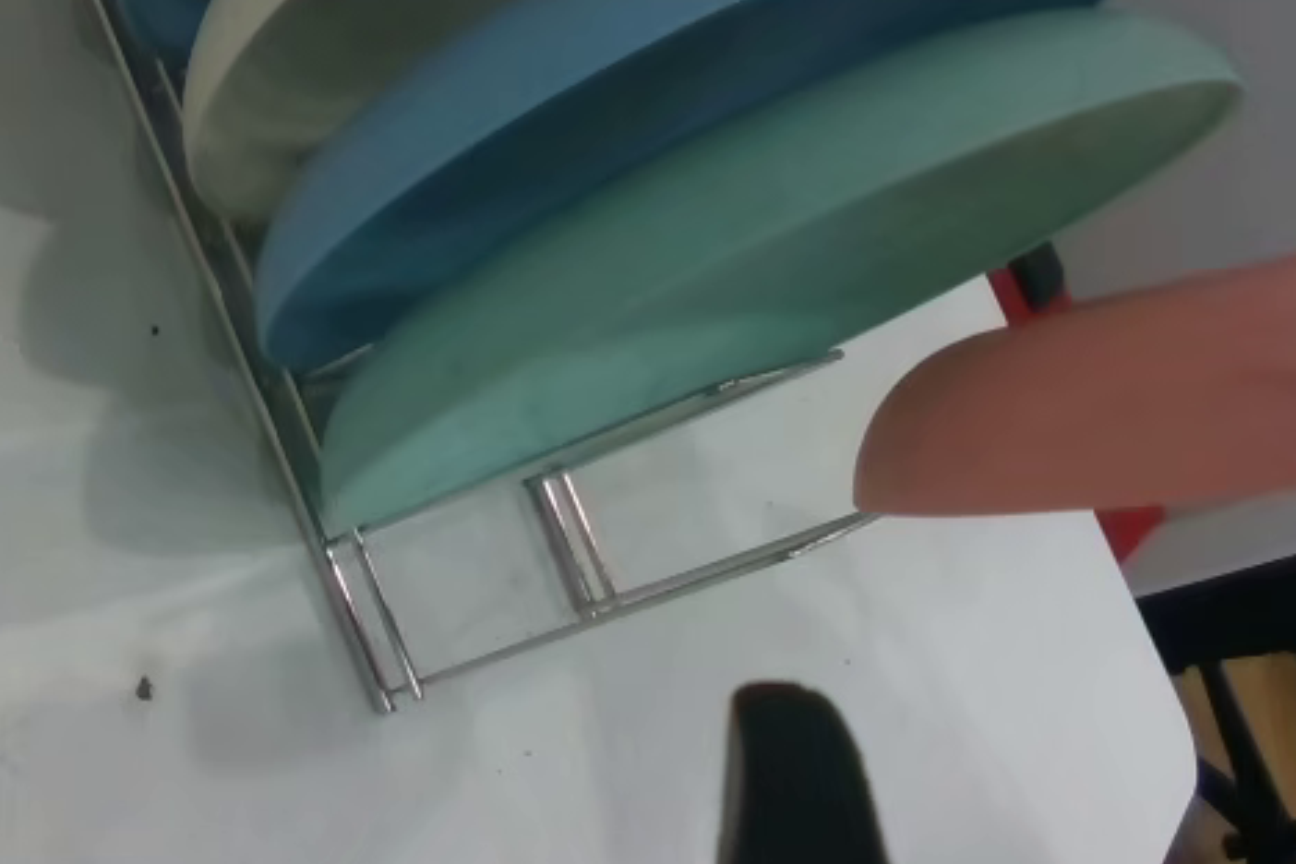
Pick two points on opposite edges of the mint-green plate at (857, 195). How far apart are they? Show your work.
True span ≈ 15.8 cm
Edges: (323, 454), (1192, 37)
Span in pixels = √((1192 - 323)² + (454 - 37)²) = 964 px
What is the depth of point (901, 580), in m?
0.564
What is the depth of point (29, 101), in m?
0.350
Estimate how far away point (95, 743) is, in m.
0.310
